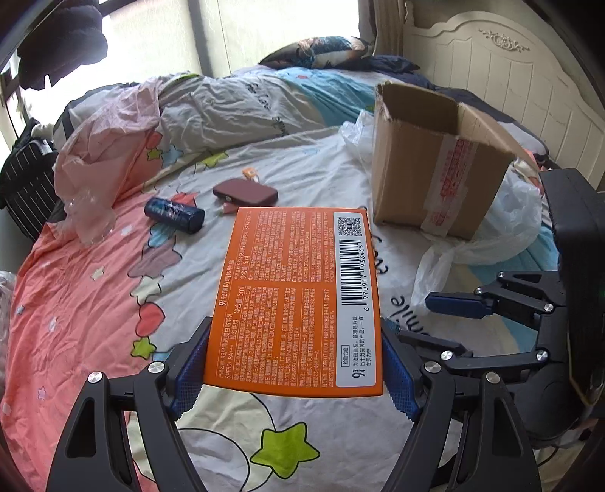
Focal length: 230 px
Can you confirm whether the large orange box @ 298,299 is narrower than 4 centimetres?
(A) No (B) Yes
(A) No
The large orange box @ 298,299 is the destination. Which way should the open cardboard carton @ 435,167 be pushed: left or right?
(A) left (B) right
(A) left
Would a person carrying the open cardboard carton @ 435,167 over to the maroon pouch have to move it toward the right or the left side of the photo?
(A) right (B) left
(B) left
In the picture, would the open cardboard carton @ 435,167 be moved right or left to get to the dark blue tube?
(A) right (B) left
(B) left
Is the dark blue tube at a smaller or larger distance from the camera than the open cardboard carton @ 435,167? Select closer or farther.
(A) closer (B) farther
(B) farther
